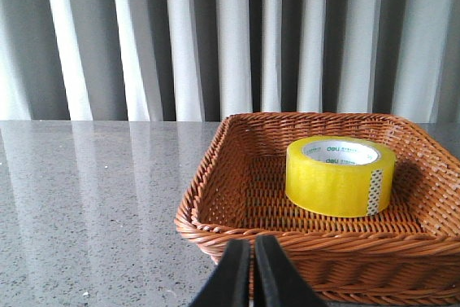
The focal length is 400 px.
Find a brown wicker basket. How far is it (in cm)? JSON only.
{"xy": [449, 228], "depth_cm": 33.7}
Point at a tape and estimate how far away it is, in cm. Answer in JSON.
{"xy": [338, 176], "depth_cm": 37.0}
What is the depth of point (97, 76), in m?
0.764
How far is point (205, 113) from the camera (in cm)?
78.9
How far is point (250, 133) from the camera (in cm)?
55.1
